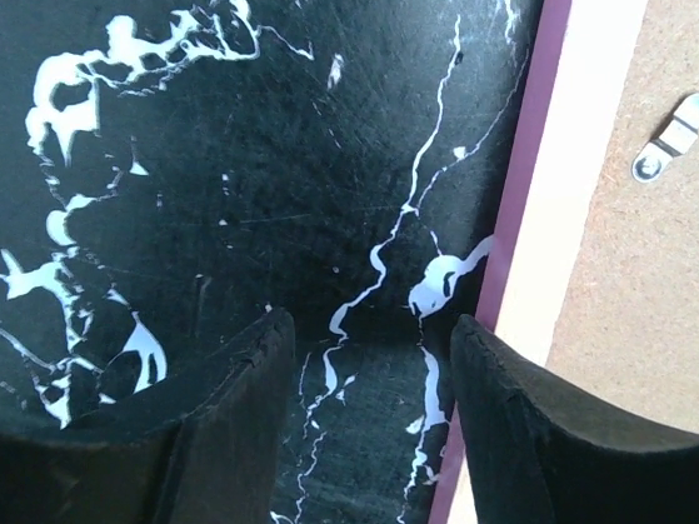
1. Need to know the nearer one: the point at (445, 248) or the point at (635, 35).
point at (635, 35)
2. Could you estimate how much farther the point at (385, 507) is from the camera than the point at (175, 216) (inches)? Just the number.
1.5
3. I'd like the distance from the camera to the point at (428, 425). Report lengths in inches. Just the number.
6.8
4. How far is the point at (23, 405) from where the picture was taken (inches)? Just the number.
6.8
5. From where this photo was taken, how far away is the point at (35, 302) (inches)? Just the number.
6.2
